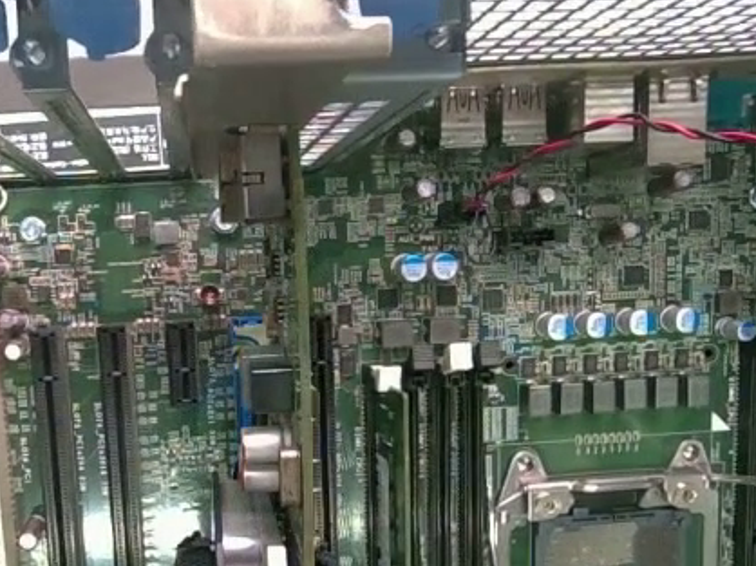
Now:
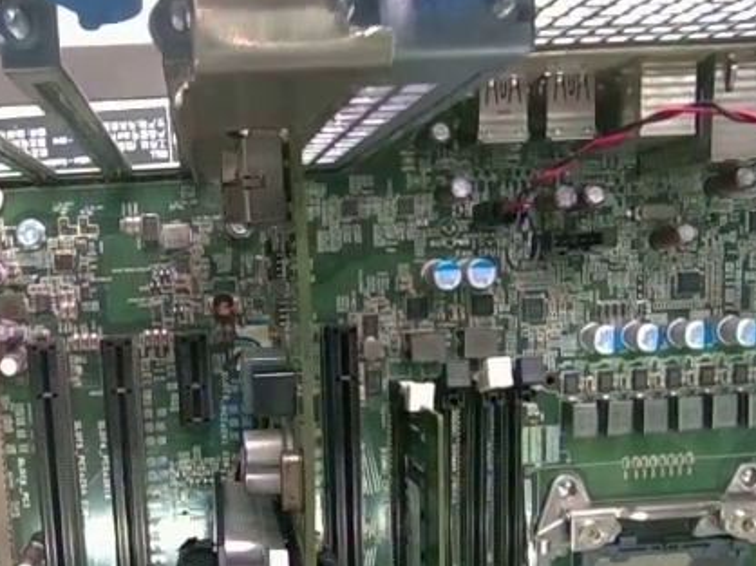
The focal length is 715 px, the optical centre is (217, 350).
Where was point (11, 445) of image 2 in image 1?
[14, 425]
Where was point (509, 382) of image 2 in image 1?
[469, 365]
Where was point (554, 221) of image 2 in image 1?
[512, 219]
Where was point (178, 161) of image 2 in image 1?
[168, 164]
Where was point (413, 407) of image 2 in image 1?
[382, 388]
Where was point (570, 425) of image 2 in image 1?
[527, 406]
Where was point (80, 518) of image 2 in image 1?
[78, 493]
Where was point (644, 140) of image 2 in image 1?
[589, 145]
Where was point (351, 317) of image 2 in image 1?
[327, 307]
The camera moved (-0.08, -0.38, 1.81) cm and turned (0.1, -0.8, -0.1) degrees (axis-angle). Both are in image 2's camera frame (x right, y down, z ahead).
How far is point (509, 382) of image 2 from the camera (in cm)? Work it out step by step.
Same point in image 1: (469, 365)
Lens distortion: small
Corrected for the turn = (469, 365) rotated by (-0.1, 0.8, 0.1) degrees = (480, 367)
Parallax in x = 480 - 509 = -29 px
Pixels from centre = 480 - 217 = 263 px
Depth = (focal length * move right - pixels from centre * move ahead) / parallax = (715 * (-0.08) - 263 * 1.81) / (-29) = (-57.2 - 476.03) / (-29) = -533.23 / (-29) = 18.4 cm
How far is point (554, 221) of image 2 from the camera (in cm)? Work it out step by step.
Same point in image 1: (512, 219)
Lens distortion: small
Corrected for the turn = (512, 219) rotated by (-0.1, 0.8, 0.1) degrees = (524, 220)
Parallax in x = 524 - 554 = -30 px
Pixels from centre = 524 - 217 = 307 px
Depth = (focal length * move right - pixels from centre * move ahead) / parallax = (715 * (-0.08) - 307 * 1.81) / (-30) = (-57.2 - 555.67) / (-30) = -612.87 / (-30) = 20.4 cm
